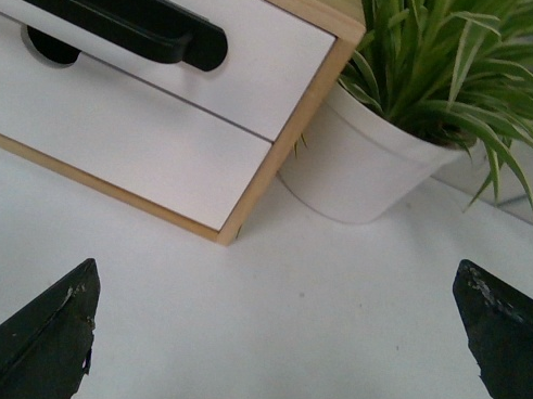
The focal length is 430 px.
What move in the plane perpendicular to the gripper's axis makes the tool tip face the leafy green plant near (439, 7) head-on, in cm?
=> Along its own axes, the gripper should go toward the leafy green plant near (439, 7) by 15 centimetres right and 2 centimetres up.
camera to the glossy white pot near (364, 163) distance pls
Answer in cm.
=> The camera sees the glossy white pot near (364, 163) at a depth of 39 centimetres.
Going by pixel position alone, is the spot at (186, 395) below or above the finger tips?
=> The spot at (186, 395) appears below the finger tips in the 2D image.
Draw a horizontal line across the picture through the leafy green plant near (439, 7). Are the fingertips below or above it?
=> In the picture, the fingertips are below the leafy green plant near (439, 7).
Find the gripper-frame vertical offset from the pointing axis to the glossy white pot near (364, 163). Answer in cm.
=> The up/down move of the end effector in its own frame that lines it up with the glossy white pot near (364, 163) is 12 centimetres down.
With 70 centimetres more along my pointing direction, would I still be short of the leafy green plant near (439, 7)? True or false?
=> False
